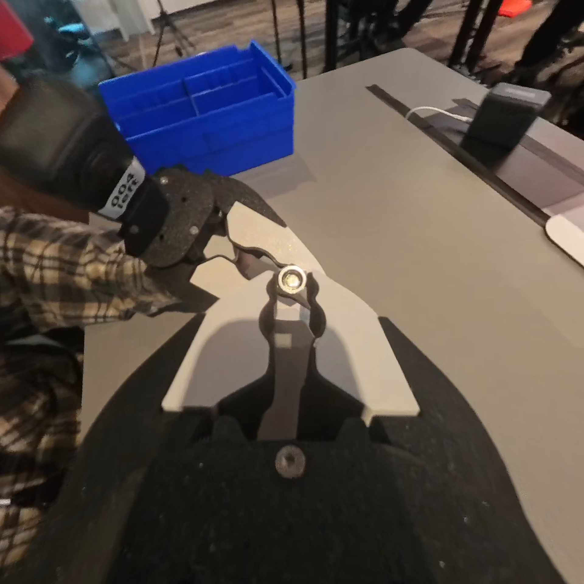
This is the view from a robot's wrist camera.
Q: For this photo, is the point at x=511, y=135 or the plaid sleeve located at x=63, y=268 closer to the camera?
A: plaid sleeve located at x=63, y=268
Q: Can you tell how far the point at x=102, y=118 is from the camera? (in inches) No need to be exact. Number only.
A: 4
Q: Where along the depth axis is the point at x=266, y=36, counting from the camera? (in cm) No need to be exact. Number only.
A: 273
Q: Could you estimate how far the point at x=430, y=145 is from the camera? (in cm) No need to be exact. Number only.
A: 41
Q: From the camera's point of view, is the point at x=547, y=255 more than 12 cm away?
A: yep
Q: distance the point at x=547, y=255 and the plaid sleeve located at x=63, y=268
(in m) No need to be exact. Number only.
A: 0.57
